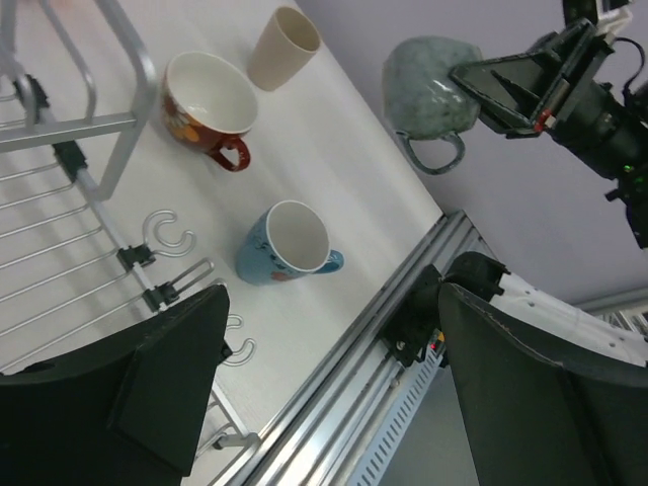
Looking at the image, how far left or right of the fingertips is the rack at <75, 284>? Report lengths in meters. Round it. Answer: left 0.24 m
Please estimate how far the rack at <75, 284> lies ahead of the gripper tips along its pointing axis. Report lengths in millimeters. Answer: 123 mm
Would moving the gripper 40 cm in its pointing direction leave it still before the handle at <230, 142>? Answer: no
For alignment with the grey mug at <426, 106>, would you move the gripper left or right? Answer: right
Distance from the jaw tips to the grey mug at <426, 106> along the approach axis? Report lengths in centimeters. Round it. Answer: 24 cm
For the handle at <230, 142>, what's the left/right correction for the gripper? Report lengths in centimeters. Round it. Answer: left 12 cm
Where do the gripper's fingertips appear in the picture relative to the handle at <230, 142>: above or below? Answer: below
